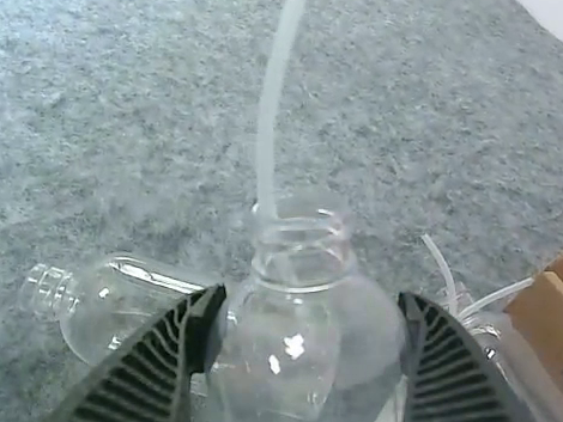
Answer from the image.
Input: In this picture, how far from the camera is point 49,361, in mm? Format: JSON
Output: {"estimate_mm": 206}
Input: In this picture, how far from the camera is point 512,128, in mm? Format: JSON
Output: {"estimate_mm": 362}
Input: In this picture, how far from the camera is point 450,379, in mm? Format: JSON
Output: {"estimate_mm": 95}
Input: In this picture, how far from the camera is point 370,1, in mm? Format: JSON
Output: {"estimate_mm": 424}
